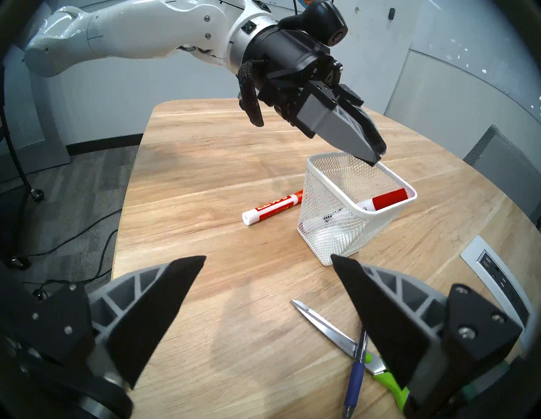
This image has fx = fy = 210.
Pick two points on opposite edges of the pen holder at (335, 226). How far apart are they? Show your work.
True span: about 13.2 cm
Edges: (301, 235), (379, 162)
Span in the image = sqrt((379 - 301)^2 + (235 - 162)^2) = 107 px
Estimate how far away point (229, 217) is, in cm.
29.1
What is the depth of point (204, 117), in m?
0.552
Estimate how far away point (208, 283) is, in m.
0.215
